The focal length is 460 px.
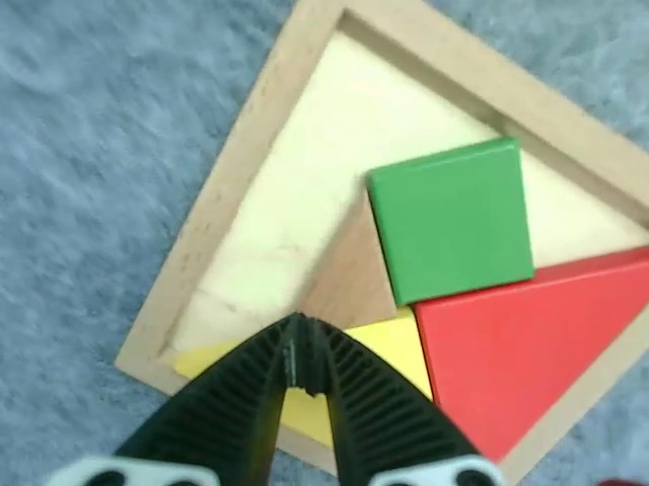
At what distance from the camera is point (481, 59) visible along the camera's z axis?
9.9cm

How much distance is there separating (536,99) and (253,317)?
0.090 metres

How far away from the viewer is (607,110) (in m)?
0.110

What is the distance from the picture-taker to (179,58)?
0.356 feet

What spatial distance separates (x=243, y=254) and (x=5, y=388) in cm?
9.0

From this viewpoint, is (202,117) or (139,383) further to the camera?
(139,383)

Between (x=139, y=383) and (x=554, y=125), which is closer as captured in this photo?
(x=554, y=125)

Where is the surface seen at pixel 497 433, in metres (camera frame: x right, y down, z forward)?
(0.046, 0.054, 0.131)

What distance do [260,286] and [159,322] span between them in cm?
2.8

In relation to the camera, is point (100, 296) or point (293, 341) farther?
point (100, 296)

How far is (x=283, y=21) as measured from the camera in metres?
0.106

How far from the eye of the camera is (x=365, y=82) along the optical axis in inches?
4.23

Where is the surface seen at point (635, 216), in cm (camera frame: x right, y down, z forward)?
(7.5, -0.7, 11.5)

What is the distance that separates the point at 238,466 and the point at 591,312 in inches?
3.66

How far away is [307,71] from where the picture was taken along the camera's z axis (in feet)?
0.332

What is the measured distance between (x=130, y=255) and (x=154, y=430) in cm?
5.8

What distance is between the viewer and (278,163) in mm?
114

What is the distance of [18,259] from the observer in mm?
127

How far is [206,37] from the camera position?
0.107m

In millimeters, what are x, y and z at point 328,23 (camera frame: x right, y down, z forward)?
(-2, -47, 98)
